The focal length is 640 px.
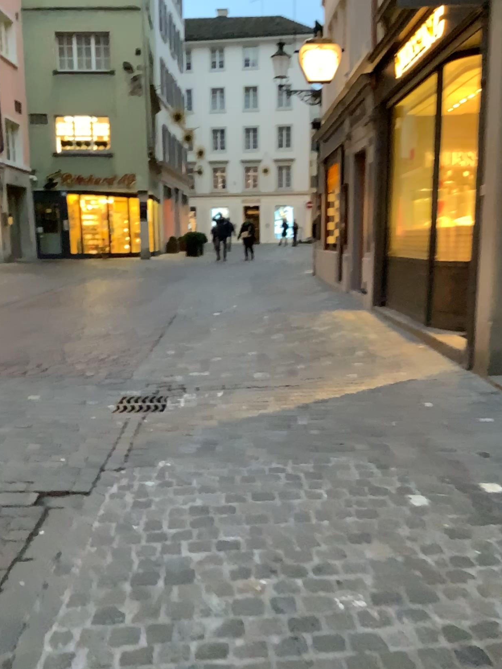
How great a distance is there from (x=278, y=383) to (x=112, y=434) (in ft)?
4.77

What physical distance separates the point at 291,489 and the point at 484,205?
9.52 feet

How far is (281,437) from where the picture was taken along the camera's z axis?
3685mm

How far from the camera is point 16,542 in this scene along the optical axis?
2.52m

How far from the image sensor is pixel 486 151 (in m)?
4.70

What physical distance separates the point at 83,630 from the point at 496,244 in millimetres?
3909

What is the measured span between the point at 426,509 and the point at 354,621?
88cm

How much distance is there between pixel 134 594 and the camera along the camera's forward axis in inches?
85.3

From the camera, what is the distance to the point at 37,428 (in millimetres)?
3884

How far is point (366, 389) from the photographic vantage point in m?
4.59

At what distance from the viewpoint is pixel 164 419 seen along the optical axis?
13.4 ft

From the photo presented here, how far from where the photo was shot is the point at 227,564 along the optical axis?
2.35 m

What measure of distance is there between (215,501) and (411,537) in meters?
0.88

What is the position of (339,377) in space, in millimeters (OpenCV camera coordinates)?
(676, 329, 4901)

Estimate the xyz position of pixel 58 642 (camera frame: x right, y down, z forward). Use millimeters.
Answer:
(-583, 936, 1926)

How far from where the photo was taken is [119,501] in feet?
9.53

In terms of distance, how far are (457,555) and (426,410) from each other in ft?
5.88

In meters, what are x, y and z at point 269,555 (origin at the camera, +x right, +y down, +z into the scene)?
(0.07, 0.83, 2.41)
